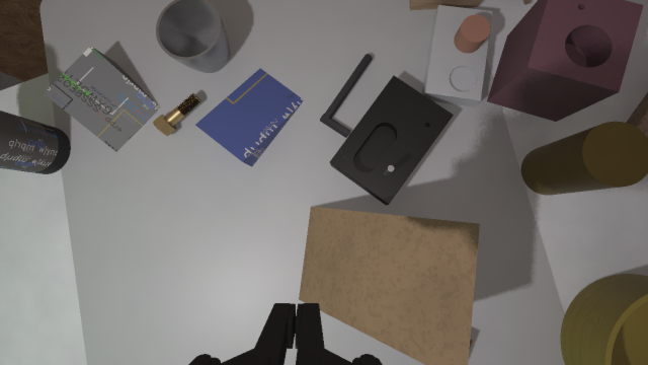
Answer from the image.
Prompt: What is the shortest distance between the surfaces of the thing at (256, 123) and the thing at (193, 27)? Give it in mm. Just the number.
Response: 28

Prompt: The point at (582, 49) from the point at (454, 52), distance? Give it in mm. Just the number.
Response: 97

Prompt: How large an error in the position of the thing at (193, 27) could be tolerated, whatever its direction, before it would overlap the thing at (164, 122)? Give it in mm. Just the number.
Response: 22

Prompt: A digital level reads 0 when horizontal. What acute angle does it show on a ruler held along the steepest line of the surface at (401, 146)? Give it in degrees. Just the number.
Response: 0

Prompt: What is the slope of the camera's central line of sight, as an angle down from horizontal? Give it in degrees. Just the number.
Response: 83

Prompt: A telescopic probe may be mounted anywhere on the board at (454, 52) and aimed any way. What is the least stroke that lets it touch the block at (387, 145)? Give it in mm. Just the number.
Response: 4

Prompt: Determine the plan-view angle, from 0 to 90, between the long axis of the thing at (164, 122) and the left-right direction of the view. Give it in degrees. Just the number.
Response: 41

